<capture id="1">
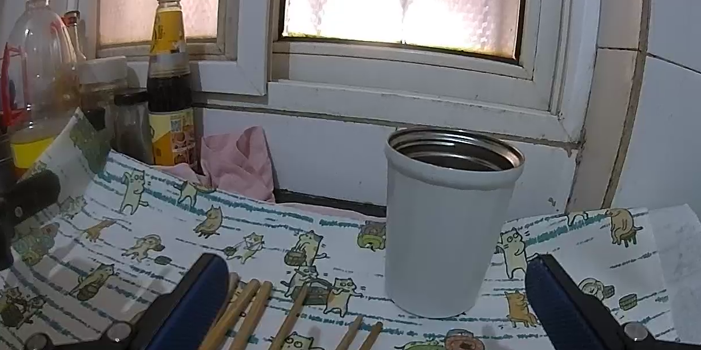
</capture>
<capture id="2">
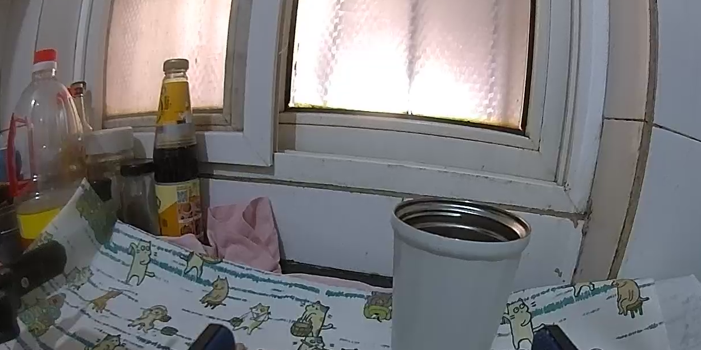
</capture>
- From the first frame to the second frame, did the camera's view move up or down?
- up
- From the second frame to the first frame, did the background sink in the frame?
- no
